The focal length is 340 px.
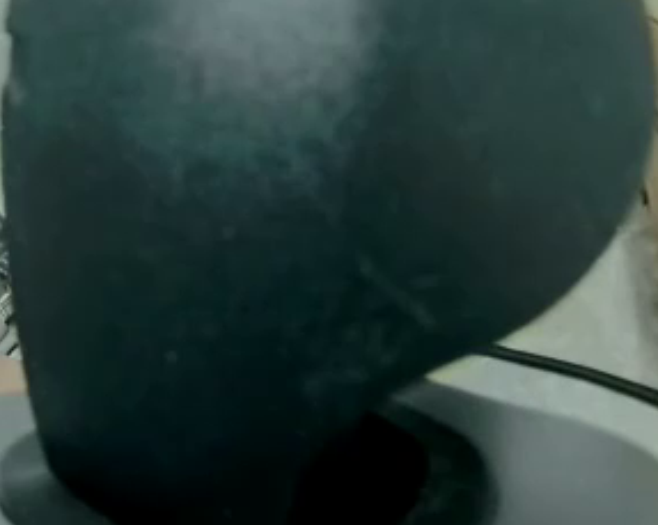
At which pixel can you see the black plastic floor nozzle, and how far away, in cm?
[296, 97], 5.2 cm

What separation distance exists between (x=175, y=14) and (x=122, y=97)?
1.7cm

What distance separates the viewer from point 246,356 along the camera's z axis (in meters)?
0.06

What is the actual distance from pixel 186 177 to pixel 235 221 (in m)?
0.01

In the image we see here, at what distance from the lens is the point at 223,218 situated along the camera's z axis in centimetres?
5.6

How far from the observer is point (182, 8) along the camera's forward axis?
0.04m

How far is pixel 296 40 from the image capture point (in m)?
0.05

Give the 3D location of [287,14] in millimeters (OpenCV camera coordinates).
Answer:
(-5, -41, 48)

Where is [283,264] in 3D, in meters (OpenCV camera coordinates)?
(-0.008, 0.001, 0.059)

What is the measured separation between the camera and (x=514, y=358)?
953 mm

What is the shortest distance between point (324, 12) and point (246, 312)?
0.05 meters

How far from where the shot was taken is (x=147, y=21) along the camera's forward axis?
0.142 ft

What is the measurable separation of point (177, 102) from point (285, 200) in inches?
0.97

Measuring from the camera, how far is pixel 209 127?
0.05m

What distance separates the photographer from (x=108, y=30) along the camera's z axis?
4.2cm
